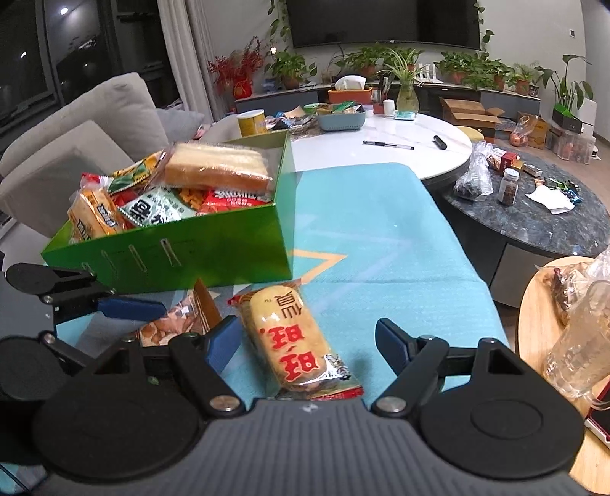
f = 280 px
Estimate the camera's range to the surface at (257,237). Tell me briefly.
Looks like 7.9 inches.

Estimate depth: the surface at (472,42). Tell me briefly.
The camera is 63.2 inches from the surface at (472,42).

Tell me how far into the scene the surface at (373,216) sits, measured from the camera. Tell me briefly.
11.2 inches.

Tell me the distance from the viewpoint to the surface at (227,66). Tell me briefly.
About 75.5 inches.

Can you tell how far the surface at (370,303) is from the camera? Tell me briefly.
Around 7.8 inches.

